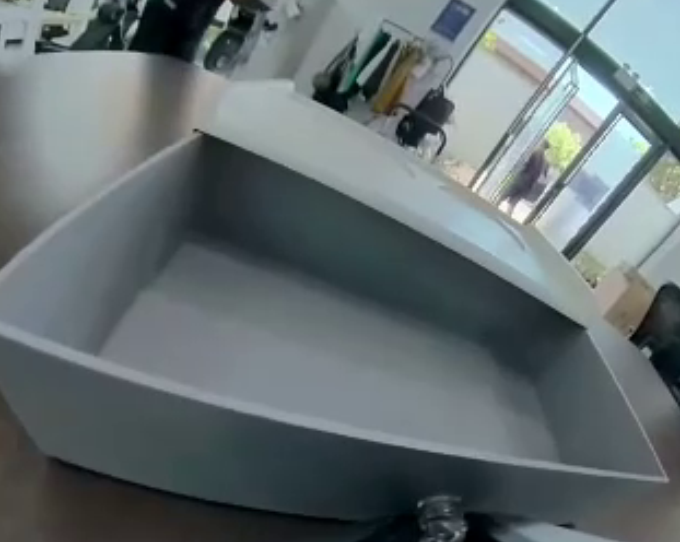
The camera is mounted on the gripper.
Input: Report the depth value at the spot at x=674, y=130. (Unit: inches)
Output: 106.9
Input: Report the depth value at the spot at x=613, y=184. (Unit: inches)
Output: 129.5
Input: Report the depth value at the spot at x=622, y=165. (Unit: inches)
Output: 125.2
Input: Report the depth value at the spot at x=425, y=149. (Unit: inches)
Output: 147.3
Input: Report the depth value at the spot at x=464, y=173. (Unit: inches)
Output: 158.1
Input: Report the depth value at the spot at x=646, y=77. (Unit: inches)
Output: 107.7
